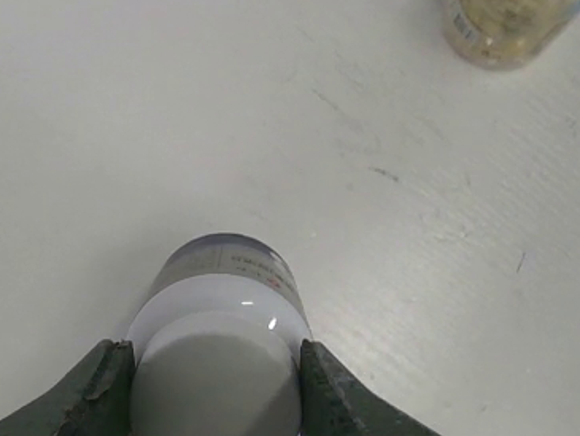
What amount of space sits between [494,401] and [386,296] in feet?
0.202

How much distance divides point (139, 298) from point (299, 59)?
12.9 cm

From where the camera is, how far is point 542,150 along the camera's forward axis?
289 millimetres

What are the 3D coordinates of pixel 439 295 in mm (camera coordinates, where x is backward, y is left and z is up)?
(-271, -63, -33)

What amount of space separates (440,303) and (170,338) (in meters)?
0.165

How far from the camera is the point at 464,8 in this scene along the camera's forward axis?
277 mm

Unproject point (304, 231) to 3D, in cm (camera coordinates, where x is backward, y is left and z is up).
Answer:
(-27.2, -0.6, -0.6)

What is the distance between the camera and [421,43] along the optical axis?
0.974ft

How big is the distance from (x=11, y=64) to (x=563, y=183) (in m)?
0.251

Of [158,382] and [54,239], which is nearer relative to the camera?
[158,382]

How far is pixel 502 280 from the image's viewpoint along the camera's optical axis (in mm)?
274

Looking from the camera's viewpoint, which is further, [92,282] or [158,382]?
[92,282]

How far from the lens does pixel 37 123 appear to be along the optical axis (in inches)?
10.79

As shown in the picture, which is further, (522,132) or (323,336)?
(522,132)

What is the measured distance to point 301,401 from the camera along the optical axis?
13.6 cm

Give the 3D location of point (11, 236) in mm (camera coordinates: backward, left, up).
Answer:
(-261, 122, -8)

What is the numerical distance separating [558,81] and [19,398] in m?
0.273

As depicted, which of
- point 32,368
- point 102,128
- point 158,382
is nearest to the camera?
point 158,382

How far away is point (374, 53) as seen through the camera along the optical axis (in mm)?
294

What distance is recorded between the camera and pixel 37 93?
27.7cm

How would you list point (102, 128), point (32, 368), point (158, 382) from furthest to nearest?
point (102, 128), point (32, 368), point (158, 382)

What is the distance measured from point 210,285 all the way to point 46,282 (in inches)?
5.37

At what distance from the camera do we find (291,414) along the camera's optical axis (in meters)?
0.134
